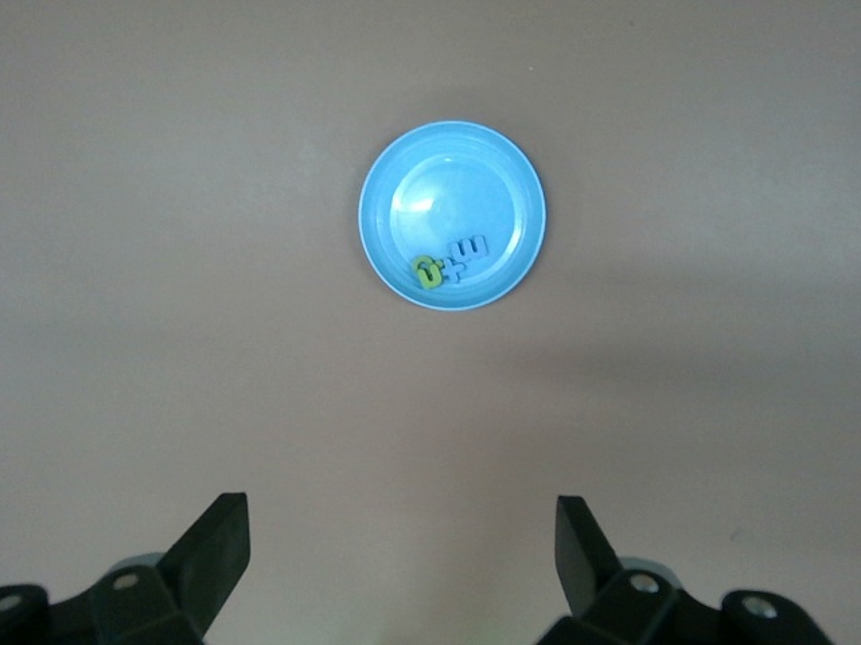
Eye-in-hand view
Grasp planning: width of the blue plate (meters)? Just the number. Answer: 0.200
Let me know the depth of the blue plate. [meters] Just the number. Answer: 0.570
